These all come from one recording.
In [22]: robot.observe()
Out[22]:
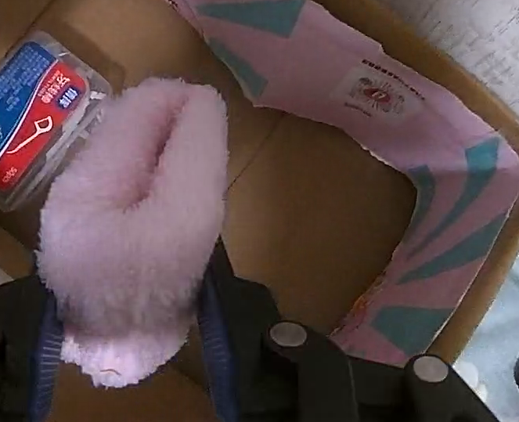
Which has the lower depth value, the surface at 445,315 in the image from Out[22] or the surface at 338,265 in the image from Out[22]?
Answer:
The surface at 445,315 in the image from Out[22]
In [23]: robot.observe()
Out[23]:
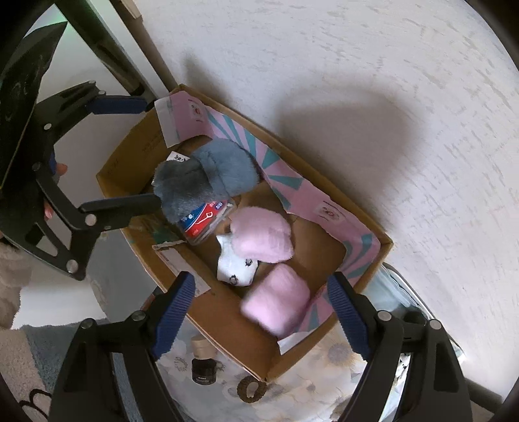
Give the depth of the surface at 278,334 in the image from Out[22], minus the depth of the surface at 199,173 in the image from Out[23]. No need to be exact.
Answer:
-14 cm
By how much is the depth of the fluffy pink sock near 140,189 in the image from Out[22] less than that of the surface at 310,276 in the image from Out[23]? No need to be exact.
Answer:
12 cm
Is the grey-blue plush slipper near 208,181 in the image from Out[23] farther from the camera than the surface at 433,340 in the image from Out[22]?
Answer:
Yep
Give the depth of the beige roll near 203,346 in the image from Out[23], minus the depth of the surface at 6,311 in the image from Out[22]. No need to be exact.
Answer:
13 cm
